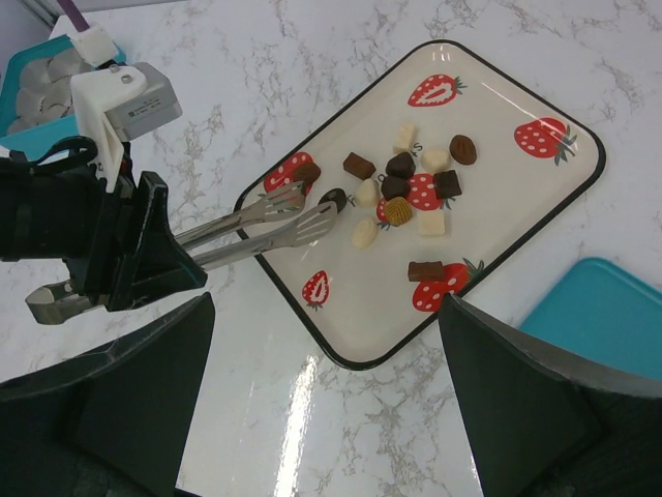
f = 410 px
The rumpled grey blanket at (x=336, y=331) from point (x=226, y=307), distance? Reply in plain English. There isn't a rumpled grey blanket in this view.
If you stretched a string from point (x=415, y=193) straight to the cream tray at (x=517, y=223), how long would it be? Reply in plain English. About 11.1cm.
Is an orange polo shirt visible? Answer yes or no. No.
